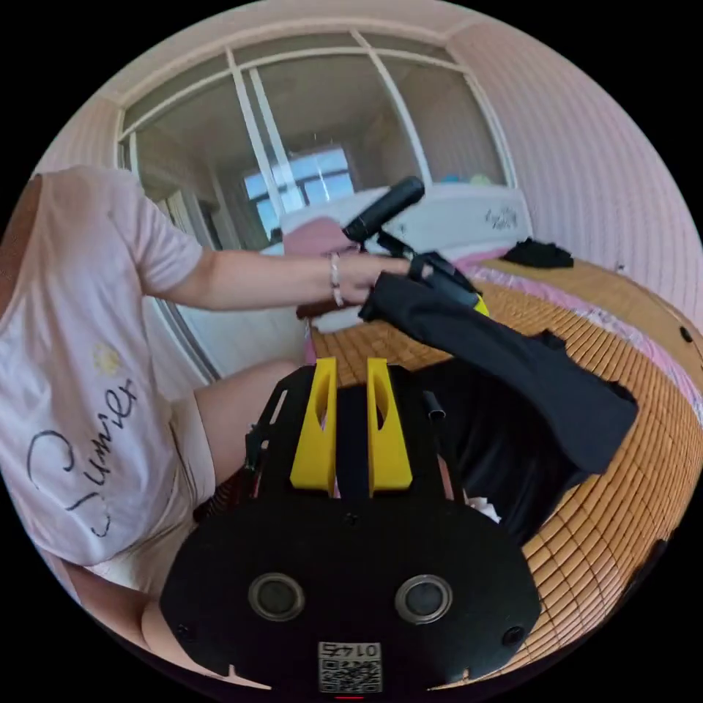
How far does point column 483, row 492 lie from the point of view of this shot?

218mm

